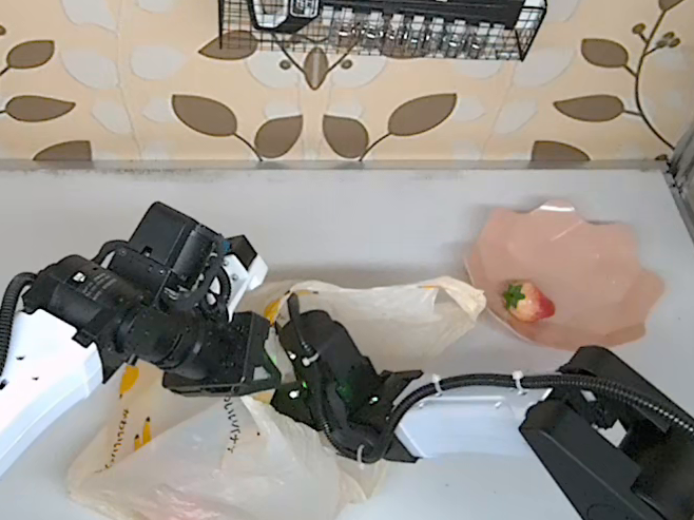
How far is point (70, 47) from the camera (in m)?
1.096
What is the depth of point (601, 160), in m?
1.253
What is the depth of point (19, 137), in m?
1.222
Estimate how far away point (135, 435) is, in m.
0.835
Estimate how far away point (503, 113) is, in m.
1.182
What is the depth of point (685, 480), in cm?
51.9
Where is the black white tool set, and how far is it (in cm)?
(357, 2), 85.4 cm
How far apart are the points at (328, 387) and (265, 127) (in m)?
0.564
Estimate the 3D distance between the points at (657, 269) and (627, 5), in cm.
36.6
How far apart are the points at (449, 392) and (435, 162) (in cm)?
65.3
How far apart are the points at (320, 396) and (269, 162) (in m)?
0.590
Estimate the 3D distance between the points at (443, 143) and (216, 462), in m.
0.685
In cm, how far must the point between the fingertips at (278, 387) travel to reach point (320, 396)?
4.1
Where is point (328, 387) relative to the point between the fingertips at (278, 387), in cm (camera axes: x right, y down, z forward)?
4.8, 0.0, 0.0
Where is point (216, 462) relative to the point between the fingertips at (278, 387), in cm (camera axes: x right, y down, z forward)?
-6.0, 7.2, 0.1
